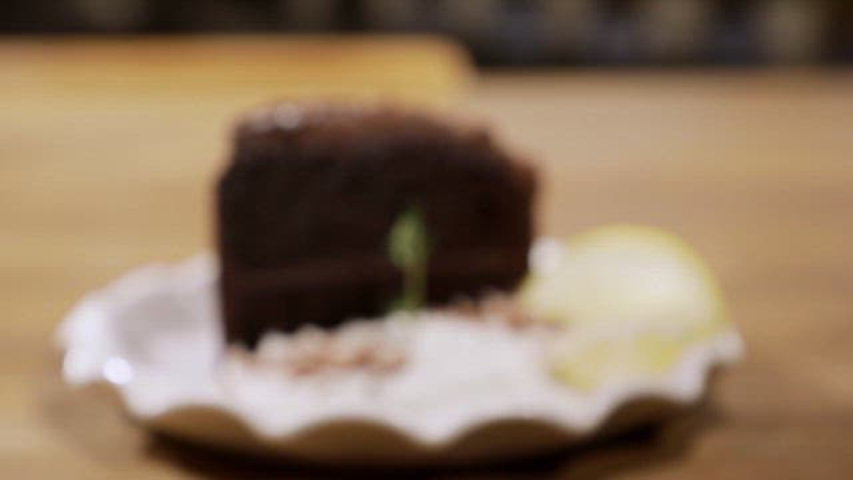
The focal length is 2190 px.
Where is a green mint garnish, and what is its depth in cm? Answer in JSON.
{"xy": [409, 256], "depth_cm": 66.3}
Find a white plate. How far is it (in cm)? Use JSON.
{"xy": [351, 410], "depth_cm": 55.1}
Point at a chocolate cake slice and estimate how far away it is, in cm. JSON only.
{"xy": [353, 212], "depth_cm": 66.3}
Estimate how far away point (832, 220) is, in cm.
83.8
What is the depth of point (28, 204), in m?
0.87
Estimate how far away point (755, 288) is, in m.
0.74
